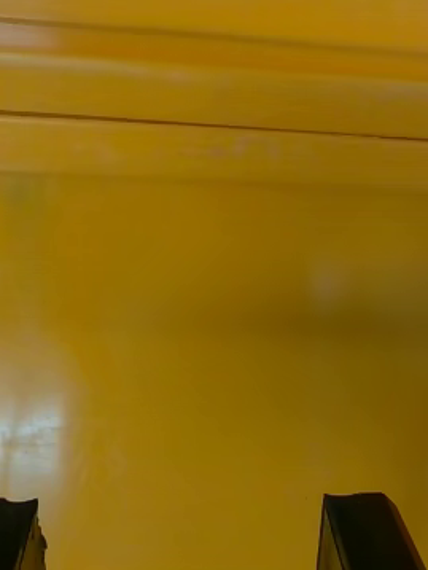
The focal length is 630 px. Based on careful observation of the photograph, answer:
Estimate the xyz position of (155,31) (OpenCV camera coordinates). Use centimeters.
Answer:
(-2.0, -8.8, 20.8)

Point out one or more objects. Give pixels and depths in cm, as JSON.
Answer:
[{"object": "yellow bins", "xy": [206, 104], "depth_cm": 15.9}]

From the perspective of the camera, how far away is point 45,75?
0.151 meters

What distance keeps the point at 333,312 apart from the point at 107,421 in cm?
10.7

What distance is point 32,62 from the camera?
0.149m

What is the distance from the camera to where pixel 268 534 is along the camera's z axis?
1.027 feet

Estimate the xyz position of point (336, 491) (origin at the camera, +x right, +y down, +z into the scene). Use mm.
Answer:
(57, 96, 306)

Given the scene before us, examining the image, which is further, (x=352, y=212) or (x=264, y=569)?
(x=264, y=569)

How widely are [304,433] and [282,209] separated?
0.354ft

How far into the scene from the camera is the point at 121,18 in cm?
20.5

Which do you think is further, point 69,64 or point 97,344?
point 97,344

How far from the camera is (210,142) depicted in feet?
0.535

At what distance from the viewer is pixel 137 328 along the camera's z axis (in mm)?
257

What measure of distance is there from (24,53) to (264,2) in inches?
3.81

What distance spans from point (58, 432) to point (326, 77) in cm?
19.1

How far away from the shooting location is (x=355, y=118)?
0.165 metres

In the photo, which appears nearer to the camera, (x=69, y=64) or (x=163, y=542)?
(x=69, y=64)

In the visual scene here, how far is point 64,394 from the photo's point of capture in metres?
0.268
